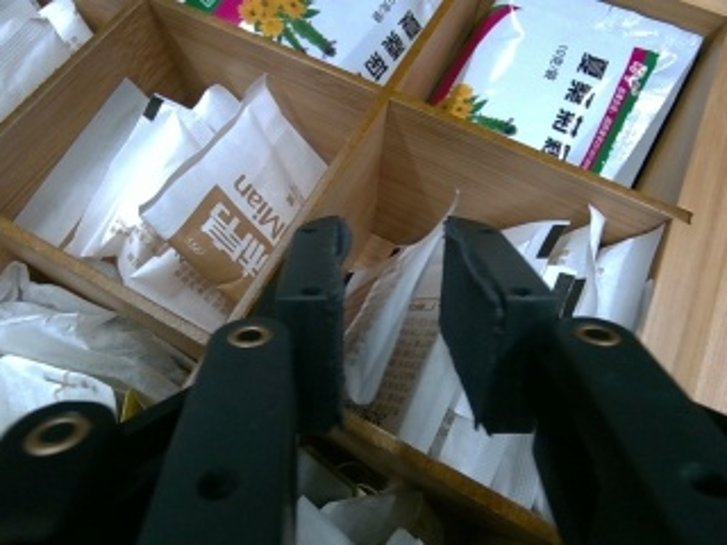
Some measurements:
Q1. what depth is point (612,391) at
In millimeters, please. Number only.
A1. 55

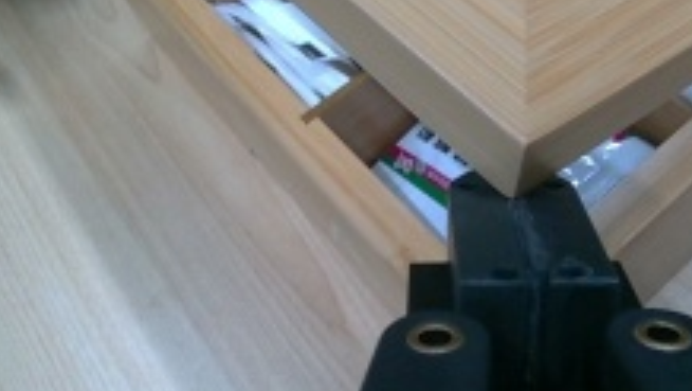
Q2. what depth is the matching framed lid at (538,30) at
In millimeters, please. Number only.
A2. 92

